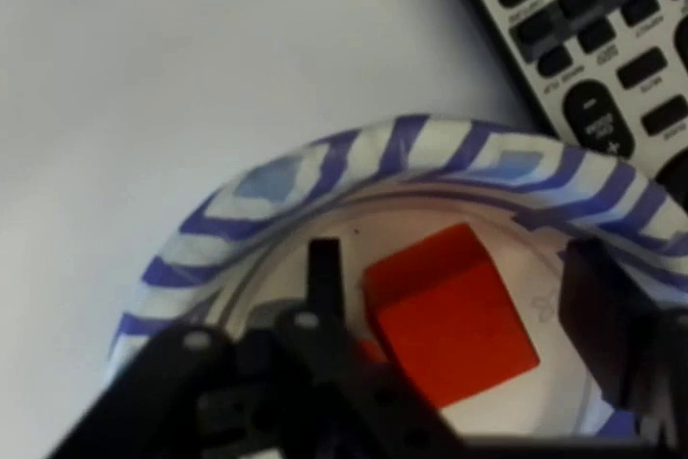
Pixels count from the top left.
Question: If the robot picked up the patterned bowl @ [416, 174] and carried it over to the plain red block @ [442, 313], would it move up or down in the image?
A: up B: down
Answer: B

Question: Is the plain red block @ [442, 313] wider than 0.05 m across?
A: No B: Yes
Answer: A

